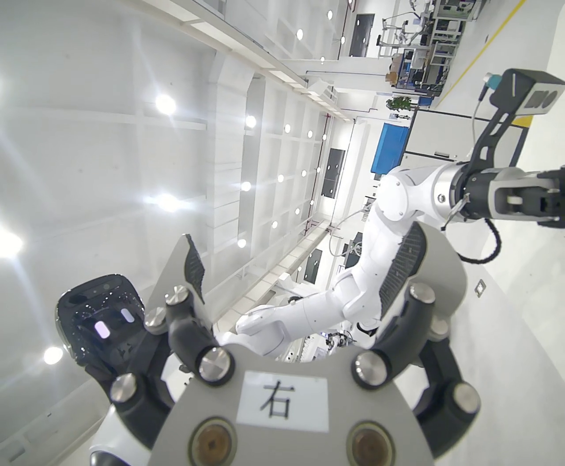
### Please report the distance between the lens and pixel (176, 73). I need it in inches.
Approximately 125.7 inches.

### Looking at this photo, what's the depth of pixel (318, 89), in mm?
I'd say 5130 millimetres.

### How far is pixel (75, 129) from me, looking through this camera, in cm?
239.3 centimetres.

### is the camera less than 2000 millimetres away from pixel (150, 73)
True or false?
False

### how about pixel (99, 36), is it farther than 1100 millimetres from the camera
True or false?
True

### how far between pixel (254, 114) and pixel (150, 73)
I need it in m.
They're about 2.075 metres apart.

